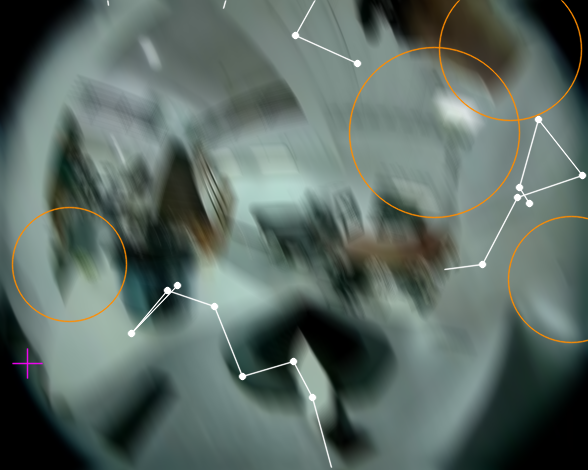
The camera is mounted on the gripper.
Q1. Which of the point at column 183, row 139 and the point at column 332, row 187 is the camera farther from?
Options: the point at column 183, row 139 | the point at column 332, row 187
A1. the point at column 183, row 139

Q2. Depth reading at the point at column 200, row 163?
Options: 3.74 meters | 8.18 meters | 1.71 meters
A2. 3.74 meters

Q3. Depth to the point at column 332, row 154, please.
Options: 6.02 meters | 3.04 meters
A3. 3.04 meters

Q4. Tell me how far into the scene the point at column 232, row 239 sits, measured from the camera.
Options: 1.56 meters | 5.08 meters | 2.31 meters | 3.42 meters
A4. 3.42 meters

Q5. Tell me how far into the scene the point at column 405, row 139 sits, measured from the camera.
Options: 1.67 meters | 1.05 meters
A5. 1.67 meters

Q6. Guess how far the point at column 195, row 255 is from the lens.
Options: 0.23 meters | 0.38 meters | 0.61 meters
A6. 0.38 meters

